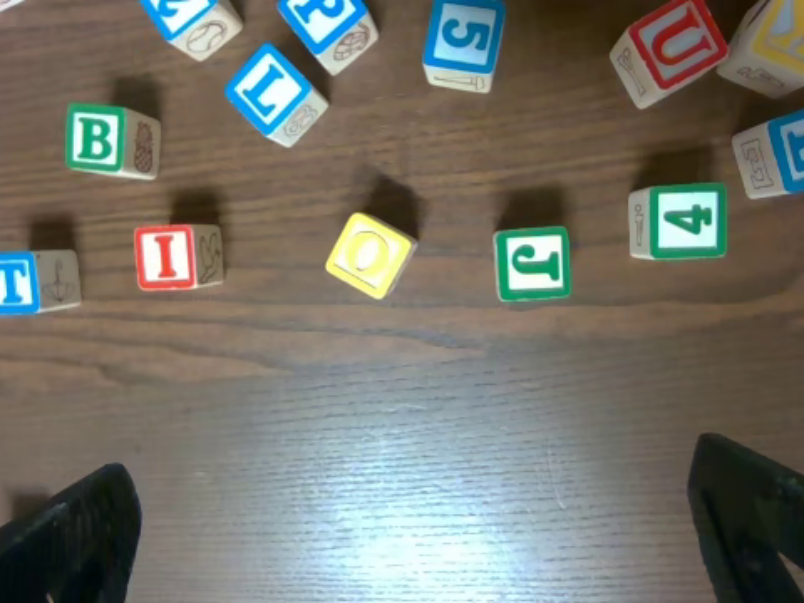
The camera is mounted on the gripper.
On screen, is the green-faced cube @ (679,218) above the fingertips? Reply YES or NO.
YES.
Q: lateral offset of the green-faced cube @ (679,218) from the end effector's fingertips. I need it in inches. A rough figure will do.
Lining my fingers up with the green-faced cube @ (679,218) takes a sideways move of 5 inches to the right.
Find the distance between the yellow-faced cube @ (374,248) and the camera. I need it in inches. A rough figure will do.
The camera is separated from the yellow-faced cube @ (374,248) by 9 inches.
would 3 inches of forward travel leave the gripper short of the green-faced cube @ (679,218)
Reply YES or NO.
YES
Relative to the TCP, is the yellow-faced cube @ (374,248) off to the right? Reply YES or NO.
NO
